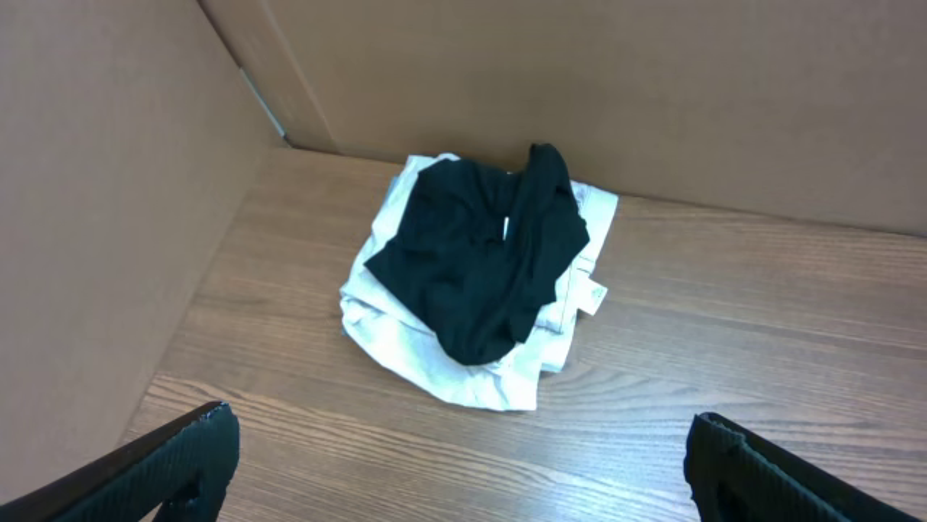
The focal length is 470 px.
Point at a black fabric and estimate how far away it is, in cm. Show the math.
Location: (471, 280)
Edge pixels: (433, 328), (539, 145)
Span in the image = sqrt((539 - 433)^2 + (328 - 145)^2) = 211 px
True span: about 23.4 cm
Distance = focal length * true span / span in the image = 470 * 23.4 / 211 = 52.1 cm
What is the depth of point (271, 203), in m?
0.715
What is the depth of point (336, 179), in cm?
72.8
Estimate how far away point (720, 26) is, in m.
0.405
